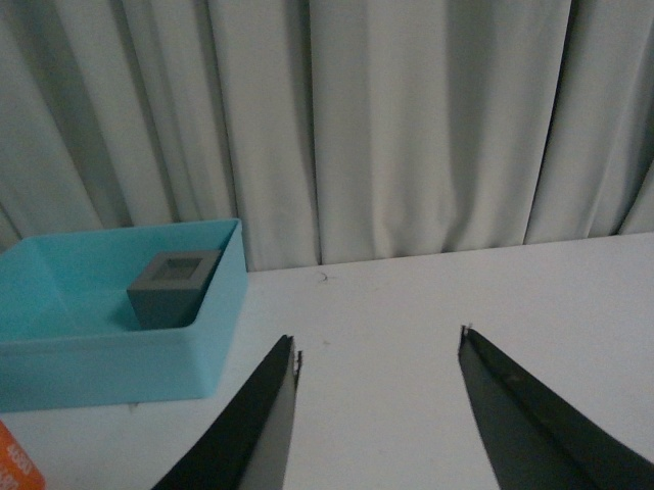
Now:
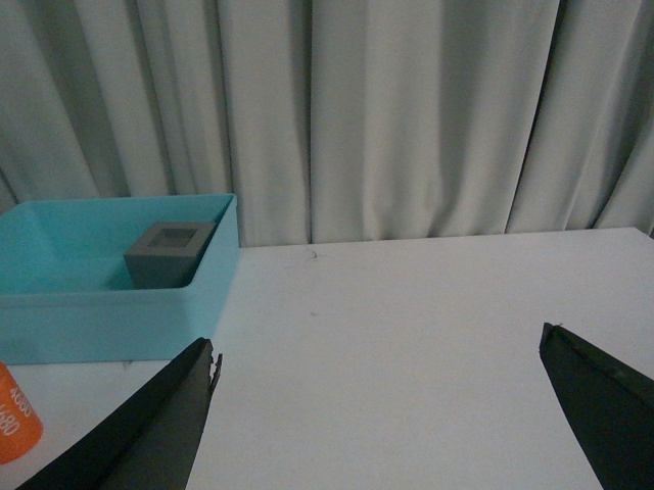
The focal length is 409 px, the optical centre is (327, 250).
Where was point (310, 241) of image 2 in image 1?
[319, 262]
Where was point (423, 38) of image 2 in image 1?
[428, 47]
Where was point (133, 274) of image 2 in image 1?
[137, 309]
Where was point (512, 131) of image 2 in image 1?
[527, 138]
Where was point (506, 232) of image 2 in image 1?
[525, 243]
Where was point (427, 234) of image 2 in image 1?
[442, 249]
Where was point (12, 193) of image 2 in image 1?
[14, 227]
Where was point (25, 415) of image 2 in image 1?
[24, 473]
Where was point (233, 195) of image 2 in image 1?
[238, 220]
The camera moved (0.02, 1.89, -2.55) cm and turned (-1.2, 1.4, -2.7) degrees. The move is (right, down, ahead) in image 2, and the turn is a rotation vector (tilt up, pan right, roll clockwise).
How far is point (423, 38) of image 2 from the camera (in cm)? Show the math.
In image 1: (428, 47)
Lens distortion: small
Without the rotation = (428, 47) rotated by (1.2, -1.4, 2.7) degrees = (428, 42)
Shift in x = 428 - 423 = 5 px, too small to triangulate
Depth ≈ 49.9 cm
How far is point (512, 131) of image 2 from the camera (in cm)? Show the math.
In image 1: (527, 138)
Lens distortion: small
Without the rotation = (527, 138) rotated by (1.2, -1.4, 2.7) degrees = (521, 139)
Shift in x = 521 - 512 = 9 px, too small to triangulate
Depth ≈ 55.9 cm
